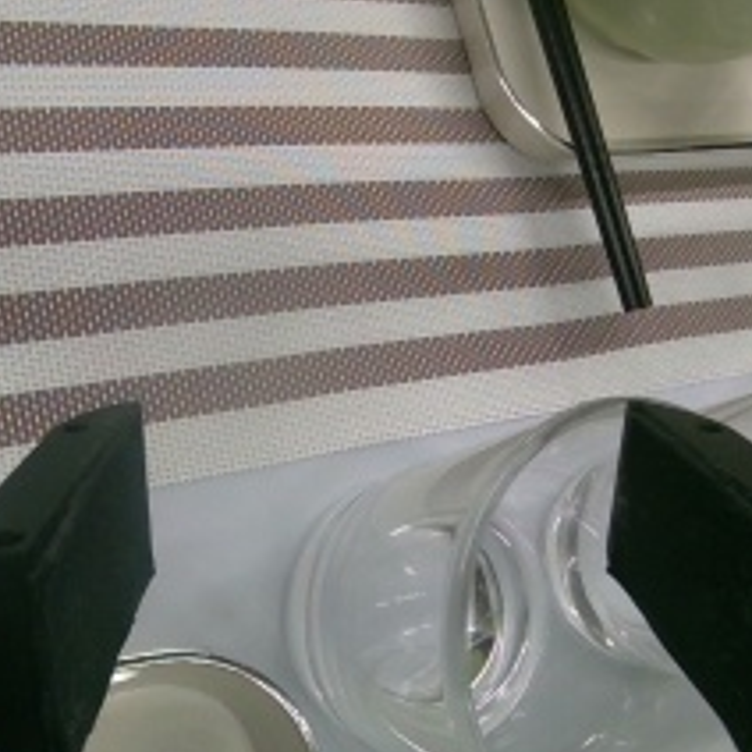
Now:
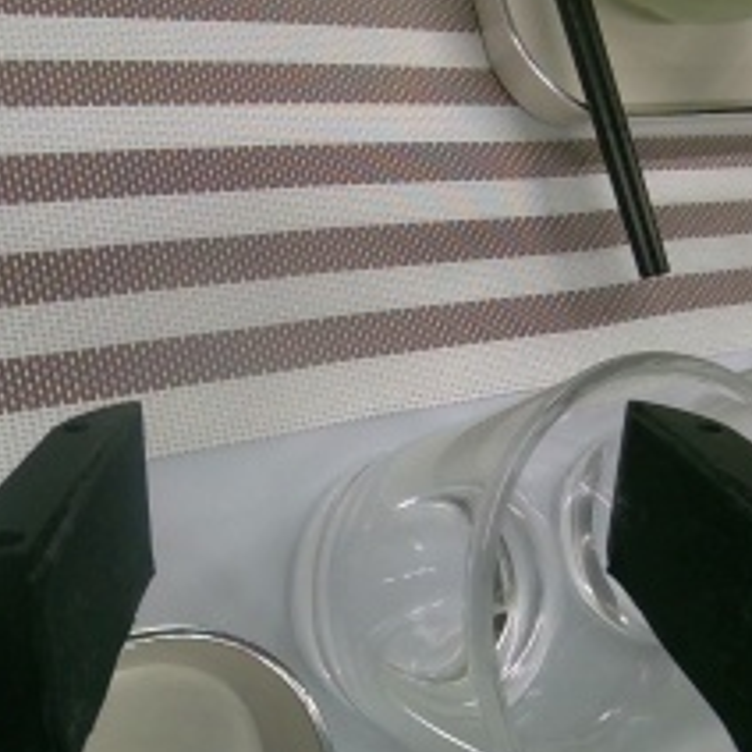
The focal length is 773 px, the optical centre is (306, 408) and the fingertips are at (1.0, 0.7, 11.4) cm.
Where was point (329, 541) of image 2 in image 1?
[322, 567]
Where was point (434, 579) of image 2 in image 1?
[425, 604]
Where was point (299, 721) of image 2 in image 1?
[293, 740]
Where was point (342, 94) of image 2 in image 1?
[336, 135]
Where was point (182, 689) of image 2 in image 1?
[180, 709]
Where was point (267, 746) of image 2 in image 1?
out of view
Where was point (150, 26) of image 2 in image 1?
[153, 73]
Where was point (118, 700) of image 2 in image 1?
[118, 718]
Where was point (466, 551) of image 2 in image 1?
[446, 573]
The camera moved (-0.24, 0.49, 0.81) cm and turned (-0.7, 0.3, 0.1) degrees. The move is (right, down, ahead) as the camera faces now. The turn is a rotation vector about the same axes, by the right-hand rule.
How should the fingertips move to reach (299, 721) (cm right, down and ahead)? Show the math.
Same point in image 1: (293, 740)
Lens distortion: small
With the camera's turn undone = (293, 740) rotated by (0.7, -0.3, -0.1) degrees = (290, 729)
Shift in x = 290 - 299 = -9 px, too small to triangulate
Depth ≈ 14.8 cm
Right of the camera = (x - centre x) · depth / focal length = (299 - 306) · 14.8 / 773 = -0.1 cm
Down from the camera = (y - centre y) · depth / focal length = (721 - 408) · 14.8 / 773 = 6.0 cm
Offset = (right, down, depth) - fingertips = (-0.1, 6.0, 14.8) - (1.0, 0.7, 11.4) = (-1.1, 5.3, 3.4) cm
Between the fingers? no
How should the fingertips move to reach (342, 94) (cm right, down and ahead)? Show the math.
Same point in image 1: (336, 135)
Lens distortion: small
With the camera's turn undone = (336, 135) rotated by (0.7, -0.3, -0.1) degrees = (332, 124)
Shift in y = 124 - 94 = 30 px
Pixels from centre = 124 - 408 = -284 px
Depth = (focal length · move down - pixels from centre · move ahead) / shift = (773 · 0.49 - (-284) · 0.81) / 30 = (378.77 - (-230.04)) / 30 = 608.81 / 30 = 20.3 cm
Right of the camera = (x - centre x) · depth / focal length = (342 - 306) · 20.3 / 773 = 0.9 cm
Down from the camera = (y - centre y) · depth / focal length = (94 - 408) · 20.3 / 773 = -8.2 cm
Offset = (right, down, depth) - fingertips = (0.9, -8.2, 20.3) - (1.0, 0.7, 11.4) = (-0.1, -8.9, 8.9) cm
Between the fingers? no
